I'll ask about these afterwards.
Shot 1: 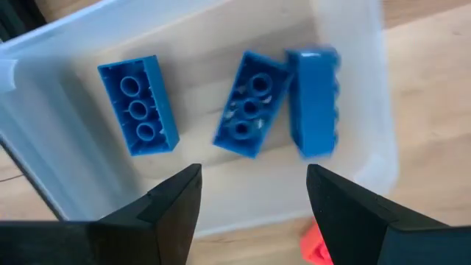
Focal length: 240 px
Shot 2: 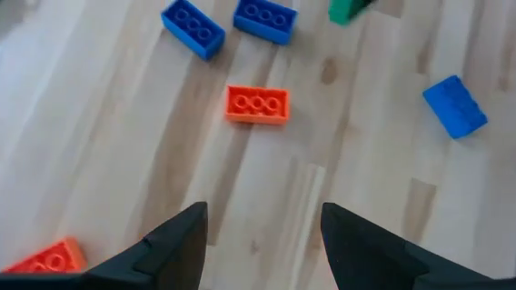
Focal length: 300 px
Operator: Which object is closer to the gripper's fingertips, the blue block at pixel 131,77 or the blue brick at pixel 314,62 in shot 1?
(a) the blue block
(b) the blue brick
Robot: (b) the blue brick
